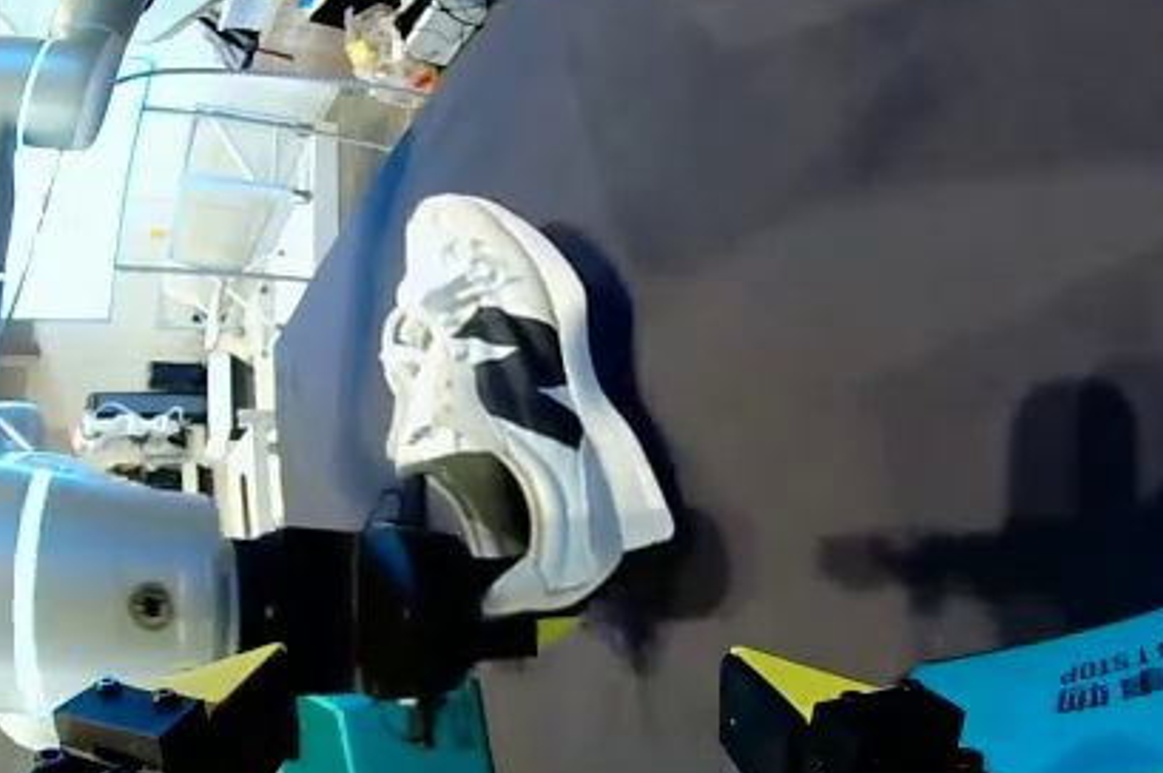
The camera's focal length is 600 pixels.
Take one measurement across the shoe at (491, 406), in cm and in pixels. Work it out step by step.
Actual size ≈ 13.0 cm
Endpoints: (388, 446), (592, 367)
Size in the image = √((592 − 388)² + (446 − 367)²) = 219 px
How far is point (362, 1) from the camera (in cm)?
211.4
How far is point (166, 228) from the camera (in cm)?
333.3
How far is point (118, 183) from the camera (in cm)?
172.9
